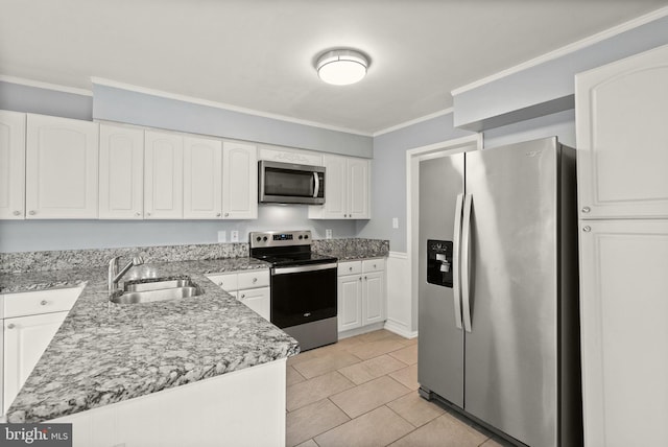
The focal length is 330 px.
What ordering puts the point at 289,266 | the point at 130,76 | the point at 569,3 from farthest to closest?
the point at 289,266
the point at 130,76
the point at 569,3

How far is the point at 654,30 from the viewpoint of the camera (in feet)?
5.94

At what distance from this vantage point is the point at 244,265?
3033 mm

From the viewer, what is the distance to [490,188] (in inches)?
80.4

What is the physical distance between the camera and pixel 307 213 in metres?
4.06

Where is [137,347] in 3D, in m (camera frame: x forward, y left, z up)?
(1.03, 0.61, -0.39)

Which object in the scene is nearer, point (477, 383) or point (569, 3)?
point (569, 3)

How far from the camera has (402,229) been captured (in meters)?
3.90

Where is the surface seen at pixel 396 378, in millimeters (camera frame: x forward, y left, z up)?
(2785, -523, -1306)

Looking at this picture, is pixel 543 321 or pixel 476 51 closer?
pixel 543 321

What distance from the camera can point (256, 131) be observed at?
3414mm

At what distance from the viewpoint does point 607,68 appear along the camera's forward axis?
1650 mm

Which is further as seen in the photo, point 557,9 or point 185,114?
point 185,114

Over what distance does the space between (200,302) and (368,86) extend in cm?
215

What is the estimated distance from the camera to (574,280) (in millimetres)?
1862

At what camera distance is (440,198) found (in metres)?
2.33

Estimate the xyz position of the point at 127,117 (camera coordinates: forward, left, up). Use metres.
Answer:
(2.72, 1.70, 0.87)

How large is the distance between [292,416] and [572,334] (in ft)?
5.90

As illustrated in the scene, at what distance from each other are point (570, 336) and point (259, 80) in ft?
8.94

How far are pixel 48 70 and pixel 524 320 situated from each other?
3.69 m

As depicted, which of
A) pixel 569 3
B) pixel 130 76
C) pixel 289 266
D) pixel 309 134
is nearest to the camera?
pixel 569 3

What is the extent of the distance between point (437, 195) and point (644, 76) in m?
1.18

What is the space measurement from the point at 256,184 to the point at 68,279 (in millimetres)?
1715
